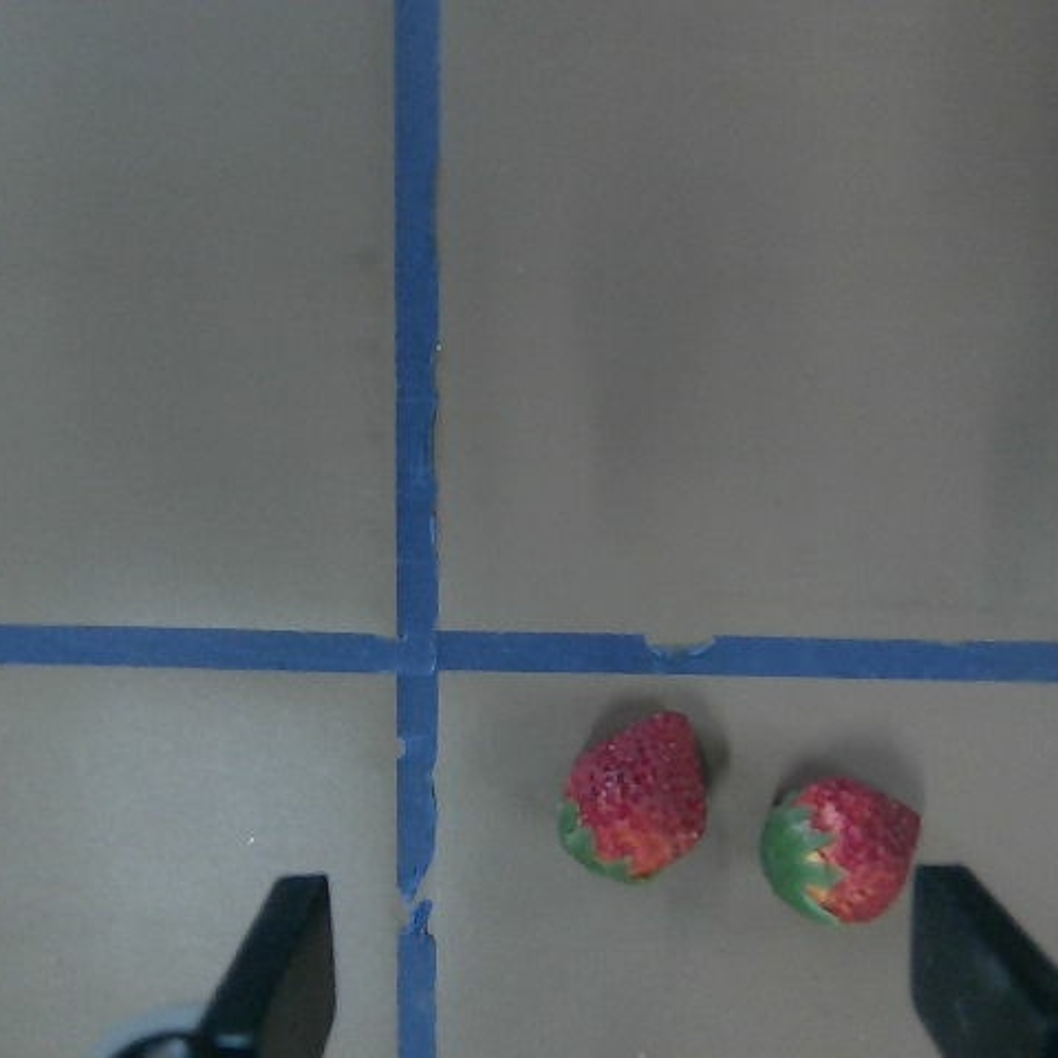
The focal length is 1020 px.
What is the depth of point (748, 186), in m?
0.224
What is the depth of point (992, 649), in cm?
23.9
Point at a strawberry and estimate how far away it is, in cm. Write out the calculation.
Pixel: (635, 792)
Endpoints: (565, 845), (703, 765)
Apparent size = sqrt((703 - 565)^2 + (845 - 765)^2) = 160 px
Actual size ≈ 3.6 cm
Distance from the camera = focal length * actual size / apparent size = 1020 * 3.6 / 160 = 22.9 cm
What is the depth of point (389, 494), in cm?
23.6
